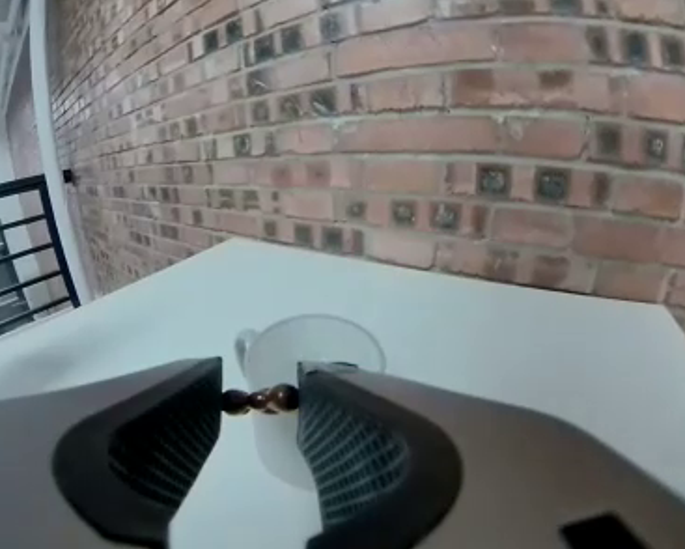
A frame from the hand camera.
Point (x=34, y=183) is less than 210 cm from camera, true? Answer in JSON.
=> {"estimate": true}
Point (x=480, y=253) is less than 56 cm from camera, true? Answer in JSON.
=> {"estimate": true}
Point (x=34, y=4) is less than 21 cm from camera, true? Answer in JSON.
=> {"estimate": false}
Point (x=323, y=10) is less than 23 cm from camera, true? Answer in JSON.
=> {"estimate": false}
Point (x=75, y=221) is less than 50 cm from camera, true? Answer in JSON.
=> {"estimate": false}
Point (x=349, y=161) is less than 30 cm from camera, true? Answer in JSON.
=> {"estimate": false}
